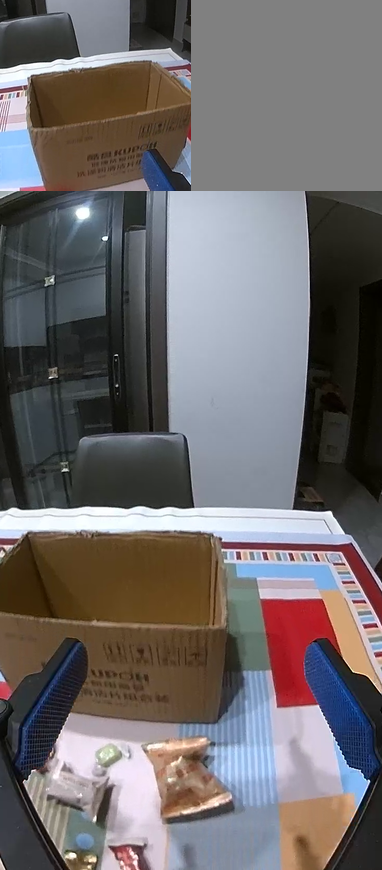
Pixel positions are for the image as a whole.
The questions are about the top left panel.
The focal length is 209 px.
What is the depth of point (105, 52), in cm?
155.6
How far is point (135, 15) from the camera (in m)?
3.378
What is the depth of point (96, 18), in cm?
140.4
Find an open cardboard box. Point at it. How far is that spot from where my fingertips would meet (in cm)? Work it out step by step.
Where the fingertips would meet: at (69, 149), depth ≈ 13.1 cm
Open cardboard box: at (106, 133), depth ≈ 24.9 cm
Forward = object depth − fingertip depth = 24.9 − 13.1 = 11.8 cm
Right of the fingertips ≈ 4.5 cm
Down from the fingertips ≈ 1.1 cm
Distance = √(forward² + right² + down²) = √(11.8² + 4.5² + 1.1²) = 12.7 cm
